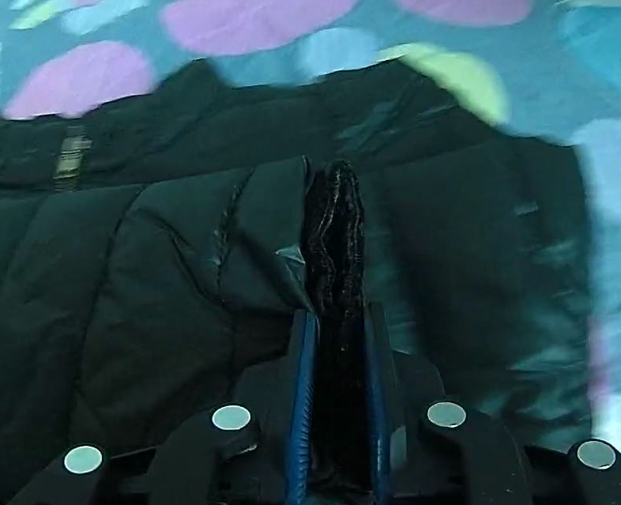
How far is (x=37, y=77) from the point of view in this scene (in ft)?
1.062

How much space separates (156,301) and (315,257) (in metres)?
0.058

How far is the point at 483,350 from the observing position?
0.466 ft

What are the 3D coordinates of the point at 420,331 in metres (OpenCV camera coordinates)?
(0.035, 0.026, 0.151)

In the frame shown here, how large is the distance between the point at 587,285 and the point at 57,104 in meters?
0.335

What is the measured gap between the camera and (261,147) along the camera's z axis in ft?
0.696

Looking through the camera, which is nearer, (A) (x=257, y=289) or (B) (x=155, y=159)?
(A) (x=257, y=289)

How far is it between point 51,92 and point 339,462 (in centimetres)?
32.6

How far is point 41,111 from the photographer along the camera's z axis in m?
0.299

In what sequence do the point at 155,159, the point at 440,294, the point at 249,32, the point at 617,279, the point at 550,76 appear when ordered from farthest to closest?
the point at 249,32
the point at 550,76
the point at 155,159
the point at 617,279
the point at 440,294

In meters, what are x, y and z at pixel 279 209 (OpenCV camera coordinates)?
(-0.009, -0.013, 0.144)

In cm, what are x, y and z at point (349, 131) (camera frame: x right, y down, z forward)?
(1.7, -5.4, 21.0)

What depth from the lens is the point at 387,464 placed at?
0.230ft

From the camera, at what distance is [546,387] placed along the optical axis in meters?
0.132

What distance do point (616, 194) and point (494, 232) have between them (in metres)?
0.098

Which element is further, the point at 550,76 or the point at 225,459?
the point at 550,76

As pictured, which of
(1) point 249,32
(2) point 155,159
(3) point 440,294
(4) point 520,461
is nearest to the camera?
(4) point 520,461

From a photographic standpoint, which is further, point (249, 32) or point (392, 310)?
point (249, 32)

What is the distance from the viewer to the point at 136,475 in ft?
0.234

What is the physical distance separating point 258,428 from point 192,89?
0.661 ft

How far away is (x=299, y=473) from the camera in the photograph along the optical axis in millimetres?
71

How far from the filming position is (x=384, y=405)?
8.0 centimetres

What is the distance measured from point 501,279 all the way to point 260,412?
0.104 m
